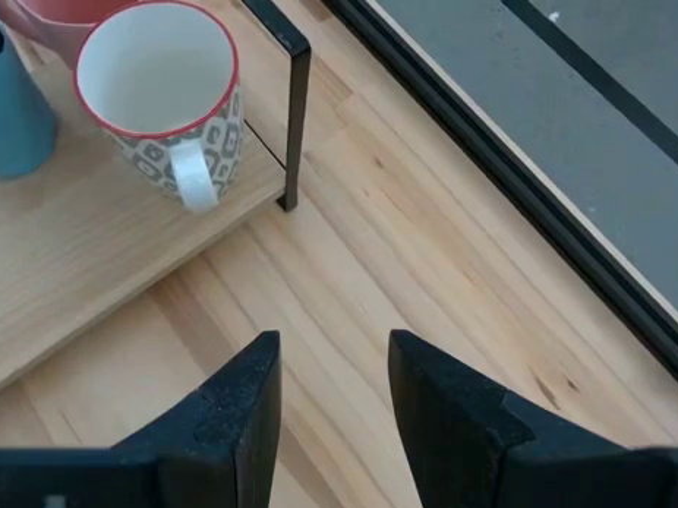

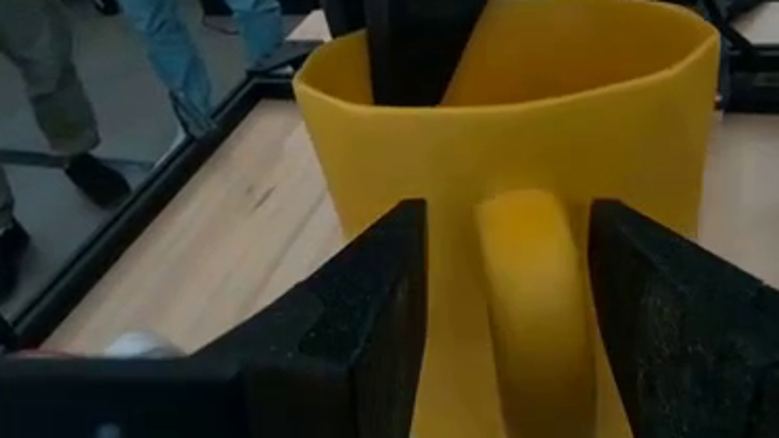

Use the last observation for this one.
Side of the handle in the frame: right.
